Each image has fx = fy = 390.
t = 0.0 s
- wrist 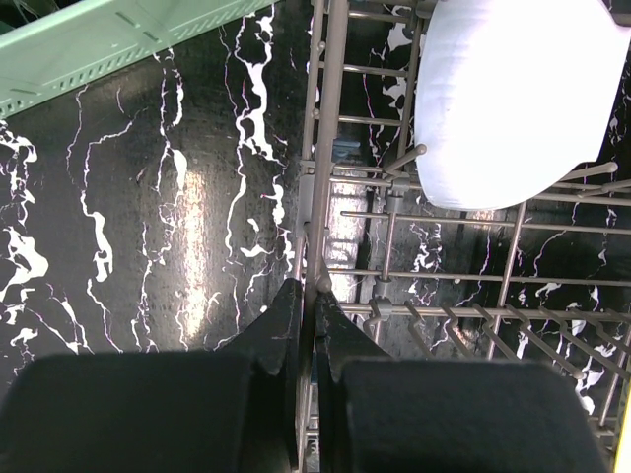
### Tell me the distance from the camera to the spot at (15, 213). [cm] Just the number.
26.5

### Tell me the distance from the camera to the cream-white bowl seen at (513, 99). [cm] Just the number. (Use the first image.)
15.0

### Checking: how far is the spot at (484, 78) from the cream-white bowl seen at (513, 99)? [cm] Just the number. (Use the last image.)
1.5

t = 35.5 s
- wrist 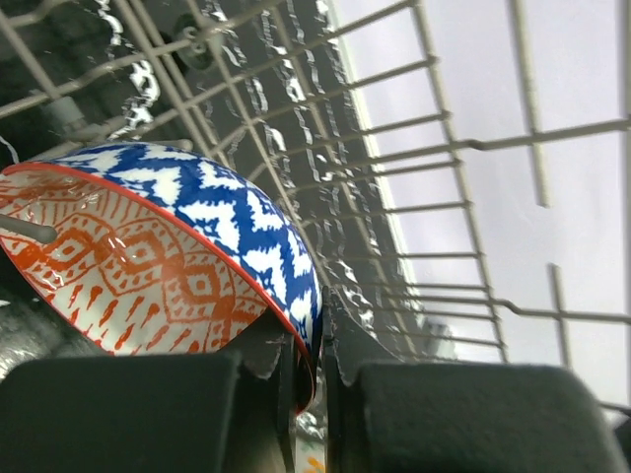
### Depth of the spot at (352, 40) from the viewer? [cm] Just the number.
45.0

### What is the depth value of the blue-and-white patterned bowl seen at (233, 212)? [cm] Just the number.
9.6

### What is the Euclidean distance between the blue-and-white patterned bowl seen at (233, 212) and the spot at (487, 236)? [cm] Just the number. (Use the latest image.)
54.3

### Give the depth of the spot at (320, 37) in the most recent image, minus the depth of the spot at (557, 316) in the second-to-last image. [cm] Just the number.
7.9

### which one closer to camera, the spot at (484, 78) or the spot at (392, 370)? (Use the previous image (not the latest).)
spot at (392, 370)

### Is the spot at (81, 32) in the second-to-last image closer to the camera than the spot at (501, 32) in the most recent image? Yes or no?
yes

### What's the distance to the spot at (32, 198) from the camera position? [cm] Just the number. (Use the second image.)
12.8

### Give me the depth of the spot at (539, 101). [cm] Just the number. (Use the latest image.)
43.9

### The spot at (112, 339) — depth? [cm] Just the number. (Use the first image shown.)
29.7

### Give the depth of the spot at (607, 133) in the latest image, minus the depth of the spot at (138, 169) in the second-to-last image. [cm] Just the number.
16.2

